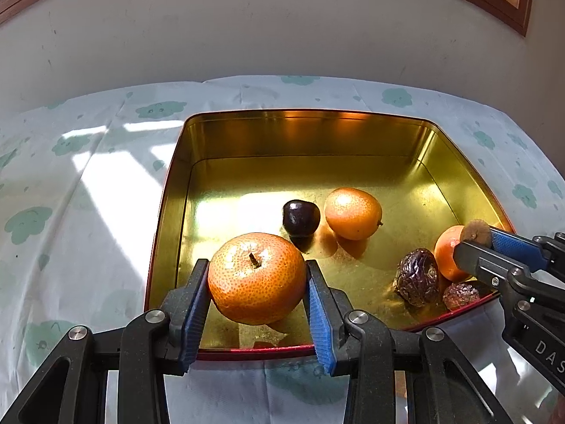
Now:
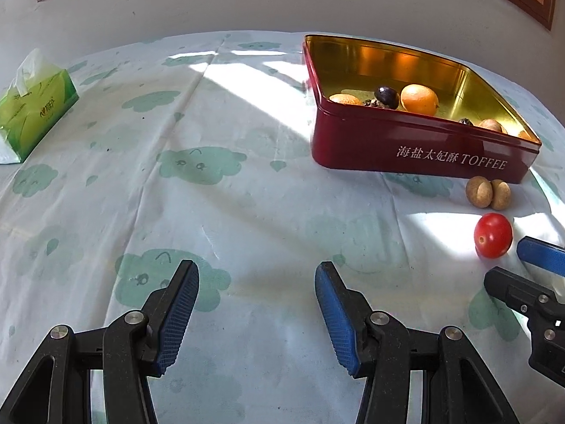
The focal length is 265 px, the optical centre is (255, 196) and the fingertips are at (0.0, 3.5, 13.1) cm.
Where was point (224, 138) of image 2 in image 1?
[81, 309]
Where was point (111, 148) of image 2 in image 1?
out of view
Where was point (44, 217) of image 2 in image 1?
out of view
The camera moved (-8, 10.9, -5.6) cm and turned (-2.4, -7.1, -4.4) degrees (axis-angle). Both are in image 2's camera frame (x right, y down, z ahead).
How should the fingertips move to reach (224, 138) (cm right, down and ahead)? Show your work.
Match in image 1: (81, 309)
Lens distortion: too large to triangulate
Estimated depth ≈ 21.2 cm
Right of the camera = (x - centre x) · depth / focal length = (224 - 255) · 21.2 / 265 = -2.5 cm
Down from the camera = (y - centre y) · depth / focal length = (138 - 196) · 21.2 / 265 = -4.6 cm
From the fingertips = (right, down, depth) - fingertips = (-2.5, -4.6, 21.2) - (0.0, 3.5, 13.1) = (-2.5, -8.1, 8.1) cm
Is that point where the fingertips would close? no
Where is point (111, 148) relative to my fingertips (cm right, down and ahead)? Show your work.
Match in image 1: out of view, so can't triangulate
Estimated depth ≈ 21.3 cm
Right of the camera ≈ -13.1 cm
Down from the camera ≈ -4.4 cm
From the fingertips = (right, down, depth) - fingertips = (-13.1, -4.4, 21.3) - (0.0, 3.5, 13.1) = (-13.1, -7.9, 8.2) cm
Is that point where the fingertips would close? no
